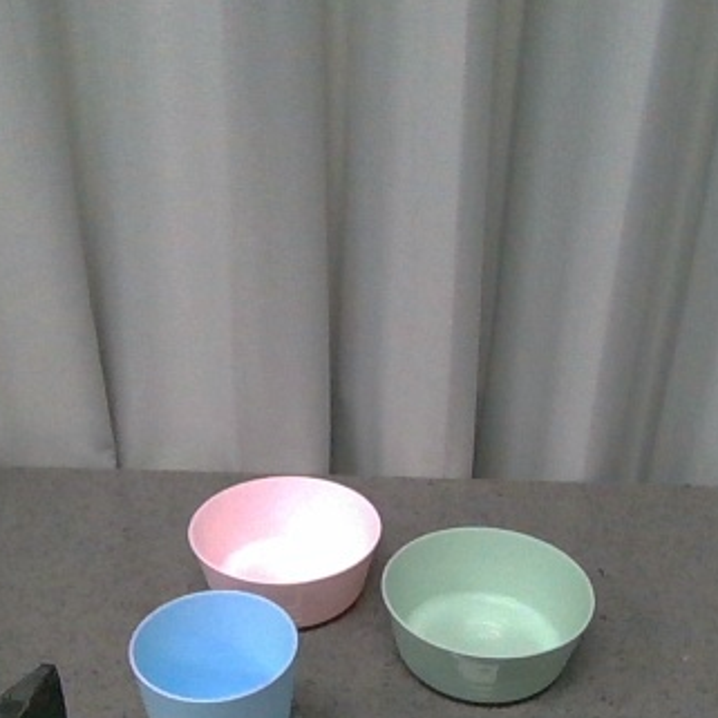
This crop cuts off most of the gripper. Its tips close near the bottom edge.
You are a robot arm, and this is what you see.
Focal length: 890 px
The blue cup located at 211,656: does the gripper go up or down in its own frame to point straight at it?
Move the gripper down.
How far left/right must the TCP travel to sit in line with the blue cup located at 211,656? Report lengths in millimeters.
Probably 73 millimeters left.
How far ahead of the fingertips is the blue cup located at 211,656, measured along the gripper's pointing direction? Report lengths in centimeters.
The blue cup located at 211,656: 27.2 centimeters.
